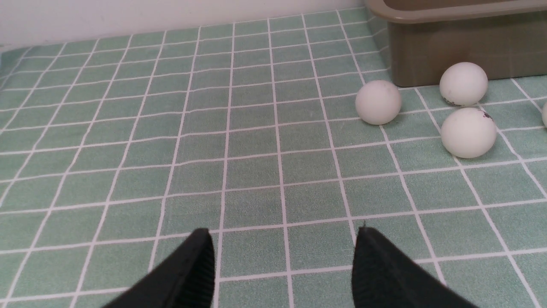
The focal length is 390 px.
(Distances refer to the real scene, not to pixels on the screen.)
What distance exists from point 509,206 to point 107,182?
0.315m

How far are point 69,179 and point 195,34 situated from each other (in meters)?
0.274

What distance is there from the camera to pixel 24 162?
1.173 feet

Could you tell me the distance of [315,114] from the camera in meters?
0.373

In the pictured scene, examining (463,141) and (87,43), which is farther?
(87,43)

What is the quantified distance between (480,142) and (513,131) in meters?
0.060

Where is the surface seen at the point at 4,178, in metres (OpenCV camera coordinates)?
(-0.240, 0.018, 0.343)

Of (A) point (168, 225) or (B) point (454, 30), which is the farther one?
(B) point (454, 30)

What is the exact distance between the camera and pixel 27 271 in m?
0.271

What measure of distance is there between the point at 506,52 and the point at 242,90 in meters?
0.259

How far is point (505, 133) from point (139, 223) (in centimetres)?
30.8

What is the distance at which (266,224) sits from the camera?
0.925 ft

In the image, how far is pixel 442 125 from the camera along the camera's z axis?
1.124ft

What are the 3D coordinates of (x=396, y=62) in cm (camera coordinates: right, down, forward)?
(11.7, -9.3, 37.3)

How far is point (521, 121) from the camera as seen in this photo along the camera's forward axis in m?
0.338

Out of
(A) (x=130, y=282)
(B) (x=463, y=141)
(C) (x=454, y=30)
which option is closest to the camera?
(A) (x=130, y=282)

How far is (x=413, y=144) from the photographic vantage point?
12.94 inches

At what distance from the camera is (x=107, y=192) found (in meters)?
0.321

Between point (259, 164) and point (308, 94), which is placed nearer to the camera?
point (259, 164)

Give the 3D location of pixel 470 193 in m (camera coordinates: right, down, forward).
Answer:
(0.144, 0.026, 0.286)

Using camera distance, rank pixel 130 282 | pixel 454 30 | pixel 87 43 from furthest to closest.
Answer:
pixel 87 43 > pixel 454 30 > pixel 130 282

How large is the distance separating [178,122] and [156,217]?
120 mm

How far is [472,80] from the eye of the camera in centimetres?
33.9
